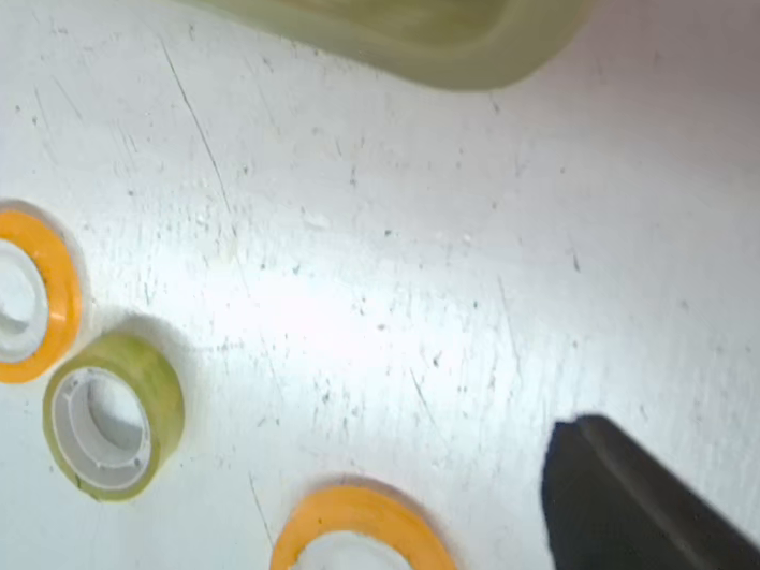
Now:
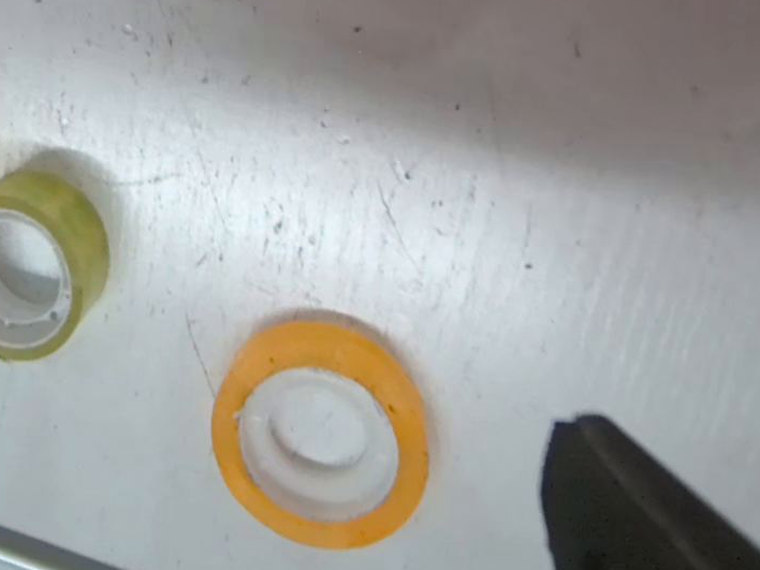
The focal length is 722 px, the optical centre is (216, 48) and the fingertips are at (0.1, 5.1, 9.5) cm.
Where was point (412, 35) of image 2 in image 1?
[434, 241]
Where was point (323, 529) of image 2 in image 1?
out of view
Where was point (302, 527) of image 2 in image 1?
out of view
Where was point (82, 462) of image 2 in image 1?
out of view
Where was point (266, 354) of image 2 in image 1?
[316, 514]
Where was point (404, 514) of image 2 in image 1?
out of view
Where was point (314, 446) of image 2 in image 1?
out of view
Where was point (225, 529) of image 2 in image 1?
out of view
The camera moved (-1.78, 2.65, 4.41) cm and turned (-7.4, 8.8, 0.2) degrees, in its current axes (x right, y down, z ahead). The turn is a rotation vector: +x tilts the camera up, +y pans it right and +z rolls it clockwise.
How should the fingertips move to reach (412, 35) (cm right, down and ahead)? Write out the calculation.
In image 1: (434, 241)
Lens distortion: small, but non-square pixels can throw off triangulation
Depth ≈ 17.4 cm
Right of the camera = (x − centre x) × depth ÷ focal length = (412 − 216) × 17.4 ÷ 722 = 4.7 cm
Down from the camera = (y − centre y) × depth ÷ focal length = (35 − 48) × 17.4 ÷ 722 = -0.3 cm
From the fingertips = (right, down, depth) − fingertips = (4.7, -0.3, 17.4) − (0.1, 5.1, 9.5) = (4.6, -5.4, 7.9) cm
Would closing now pinch that exact spot? no
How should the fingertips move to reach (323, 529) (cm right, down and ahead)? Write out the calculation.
In image 1: out of view, so can't triangulate
Depth ≈ 18.9 cm
Right of the camera ≈ 2.8 cm
Down from the camera ≈ 11.8 cm
From the fingertips = (right, down, depth) − fingertips = (2.8, 11.8, 18.9) − (0.1, 5.1, 9.5) = (2.7, 6.7, 9.4) cm
Would closing now pinch that exact spot? no
